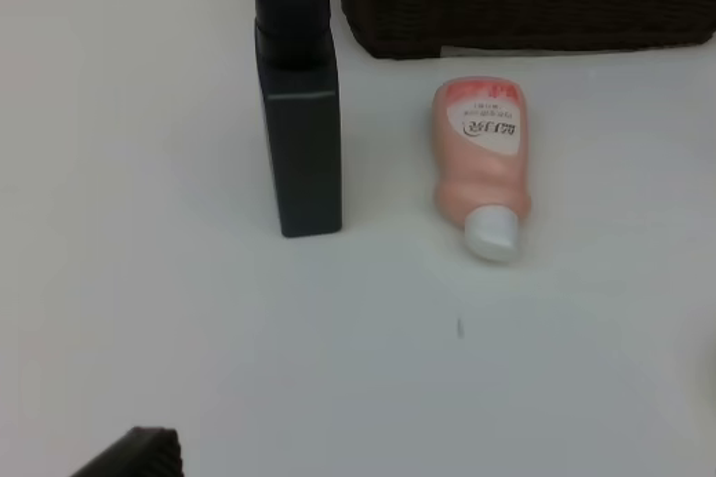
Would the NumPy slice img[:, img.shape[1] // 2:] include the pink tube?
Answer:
yes
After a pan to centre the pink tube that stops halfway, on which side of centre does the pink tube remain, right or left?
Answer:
right
